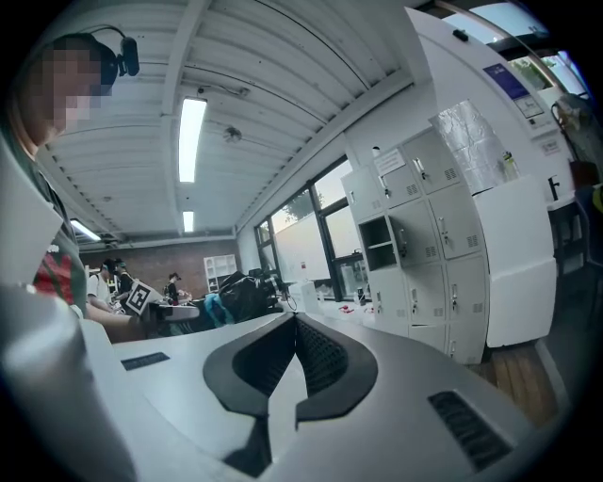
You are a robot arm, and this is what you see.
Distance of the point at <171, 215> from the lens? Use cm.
The depth is 263.1 centimetres.

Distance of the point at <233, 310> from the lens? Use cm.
The depth is 26.1 centimetres.

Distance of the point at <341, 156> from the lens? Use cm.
The depth is 203.7 centimetres.

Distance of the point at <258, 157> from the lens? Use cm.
The depth is 206.6 centimetres.

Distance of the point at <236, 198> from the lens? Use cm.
The depth is 306.0 centimetres.

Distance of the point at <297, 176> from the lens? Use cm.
The depth is 242.3 centimetres.

